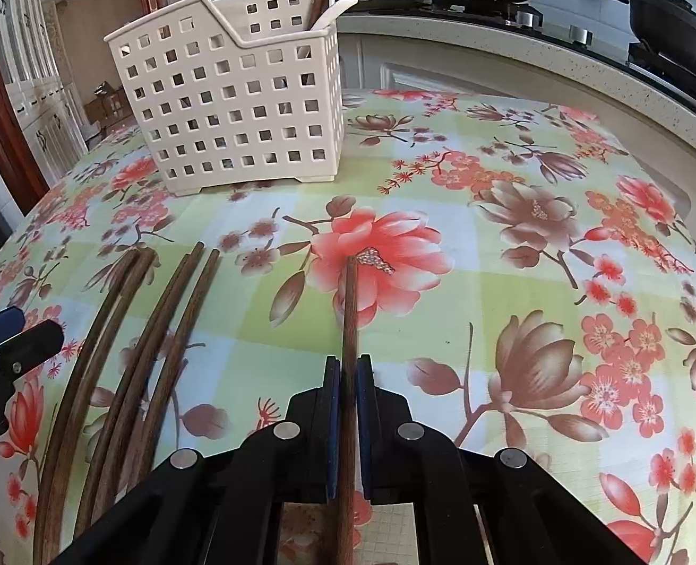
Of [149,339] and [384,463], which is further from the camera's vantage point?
[149,339]

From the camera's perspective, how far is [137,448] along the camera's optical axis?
4.39 inches

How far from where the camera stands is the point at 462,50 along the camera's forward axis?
0.41 m

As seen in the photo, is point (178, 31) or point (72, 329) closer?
point (178, 31)

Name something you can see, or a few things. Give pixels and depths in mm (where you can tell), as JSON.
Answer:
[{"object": "white perforated utensil basket", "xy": [238, 107], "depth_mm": 181}, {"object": "lidded pan", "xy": [679, 27]}, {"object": "floral tablecloth", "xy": [530, 283], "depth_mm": 157}, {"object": "white spoon", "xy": [338, 9], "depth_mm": 146}, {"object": "kitchen counter", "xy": [557, 54], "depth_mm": 287}, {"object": "single chopstick", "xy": [350, 303], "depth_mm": 153}]

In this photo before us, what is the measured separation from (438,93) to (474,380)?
0.38m

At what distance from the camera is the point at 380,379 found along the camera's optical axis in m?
0.13

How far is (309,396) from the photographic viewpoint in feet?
0.32

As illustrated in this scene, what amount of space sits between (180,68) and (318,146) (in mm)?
110

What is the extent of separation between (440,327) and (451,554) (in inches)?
4.34

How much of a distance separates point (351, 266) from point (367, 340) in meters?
0.04

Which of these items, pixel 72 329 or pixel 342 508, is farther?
pixel 72 329

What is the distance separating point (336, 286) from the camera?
165mm

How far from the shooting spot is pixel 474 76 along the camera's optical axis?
0.43 meters

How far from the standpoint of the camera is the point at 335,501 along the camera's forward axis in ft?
0.33

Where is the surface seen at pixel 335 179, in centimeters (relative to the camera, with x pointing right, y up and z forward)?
(-0.9, 7.5, 23.1)

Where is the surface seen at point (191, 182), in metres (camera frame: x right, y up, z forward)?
(-0.122, 0.078, 0.228)

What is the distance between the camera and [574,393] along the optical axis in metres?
0.12
